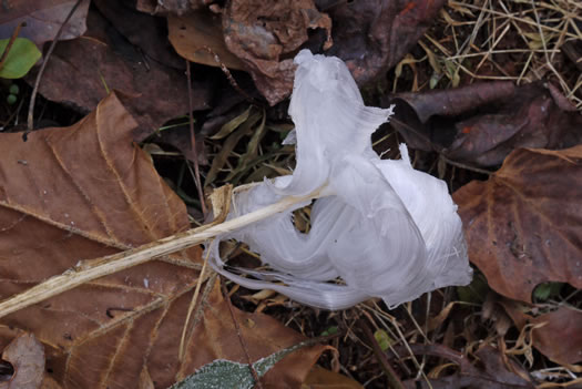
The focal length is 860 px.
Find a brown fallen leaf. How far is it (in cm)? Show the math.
Pixel: (487, 121)
Edges: (391, 121), (580, 119)
Span in the image = sqrt((580 - 391)**2 + (121 - 119)**2) = 189 px
True span ~ 8.0 cm
Distance = focal length * true span / span in the image = 860 * 8.0 / 189 = 36.4 cm
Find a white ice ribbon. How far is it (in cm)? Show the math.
Pixel: (350, 210)
Edges: (295, 59), (392, 305)
Span in the image = sqrt((392 - 295)**2 + (305 - 59)**2) = 264 px
True span ~ 9.0 cm
Distance = focal length * true span / span in the image = 860 * 9.0 / 264 = 29.3 cm
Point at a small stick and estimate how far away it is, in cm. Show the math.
Pixel: (194, 144)
Edges: (186, 60), (204, 216)
Span in the image = sqrt((204 - 186)**2 + (216 - 60)**2) = 157 px
True span ~ 6.2 cm
Distance = focal length * true span / span in the image = 860 * 6.2 / 157 = 34.0 cm
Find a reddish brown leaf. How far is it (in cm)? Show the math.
Pixel: (120, 73)
Edges: (51, 58), (206, 106)
Span in the image = sqrt((206 - 51)**2 + (106 - 58)**2) = 162 px
True span ~ 6.5 cm
Distance = focal length * true span / span in the image = 860 * 6.5 / 162 = 34.5 cm
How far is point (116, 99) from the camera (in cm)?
31.2
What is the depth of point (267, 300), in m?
0.359
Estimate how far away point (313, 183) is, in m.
0.293
